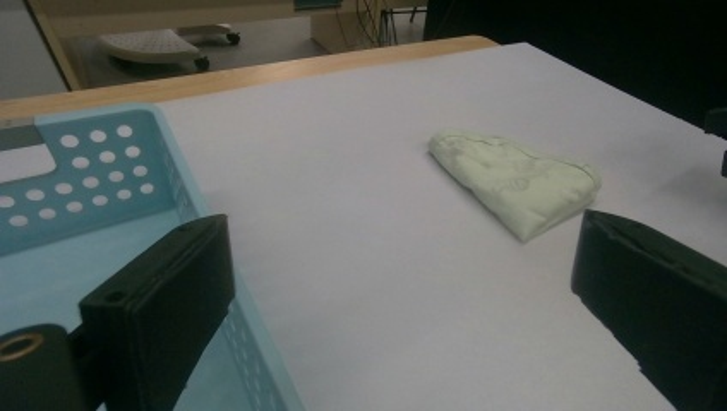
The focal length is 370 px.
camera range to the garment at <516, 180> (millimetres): 325
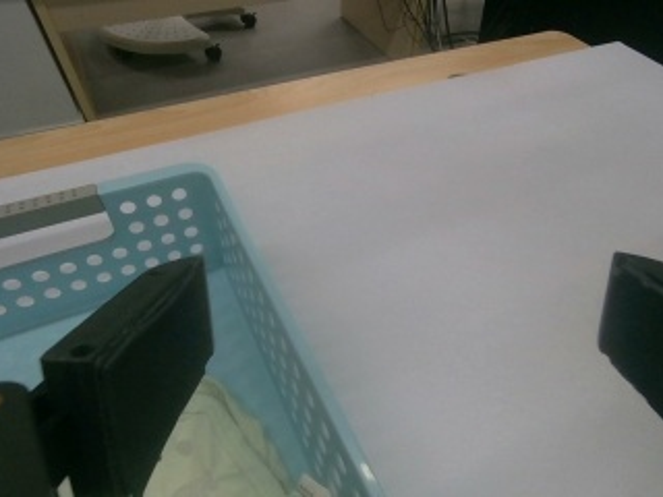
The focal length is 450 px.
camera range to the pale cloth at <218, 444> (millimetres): 232
